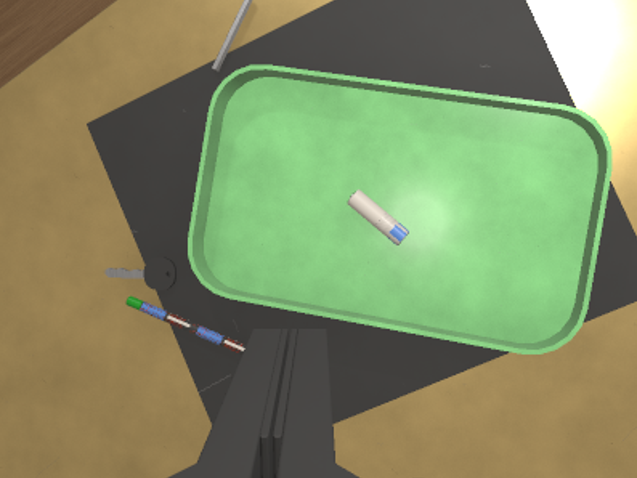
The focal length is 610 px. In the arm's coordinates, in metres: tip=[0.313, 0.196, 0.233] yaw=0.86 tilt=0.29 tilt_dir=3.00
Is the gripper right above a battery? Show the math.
Battery: at (377, 217)
Where the gripper would land: (388, 273)
Gap right in the picture: about -0.007 m
Gap up in the picture: about 0.042 m
Picture right, in the arm's axes = (cos(yaw), sin(yaw)) = (cos(0.86), sin(0.86)) = (0.652, 0.758)
Picture up, in the arm's axes = (-sin(yaw), cos(yaw)) = (-0.758, 0.652)
Move = gap right * picture right + gap up * picture up = -0.007 * (0.652, 0.758) + 0.042 * (-0.758, 0.652) = (-0.036, 0.022) m
New position = tip + move = (0.313, 0.196) + (-0.036, 0.022) = (0.277, 0.218) m
Length of the move = sqrt((-0.036)^2 + 0.022^2) = 0.042 m
Lined up (within 0.02 m)? 0.042 >= 0.02, so no
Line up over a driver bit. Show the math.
Driver bit: at (231, 32)
Where the gripper would land: (388, 273)
Gap right in the picture: about -0.124 m
Gap up in the picture: about 0.187 m
Picture right, in the arm's axes = (cos(yaw), sin(yaw)) = (cos(0.86), sin(0.86)) = (0.652, 0.758)
Picture up, in the arm's axes = (-sin(yaw), cos(yaw)) = (-0.758, 0.652)
Move = gap right * picture right + gap up * picture up = -0.124 * (0.652, 0.758) + 0.187 * (-0.758, 0.652) = (-0.223, 0.028) m
New position = tip + move = (0.313, 0.196) + (-0.223, 0.028) = (0.090, 0.224) m
Length of the move = sqrt((-0.223)^2 + 0.028^2) = 0.225 m
Already lined up (within 0.02 m)? 0.225 >= 0.02, so no
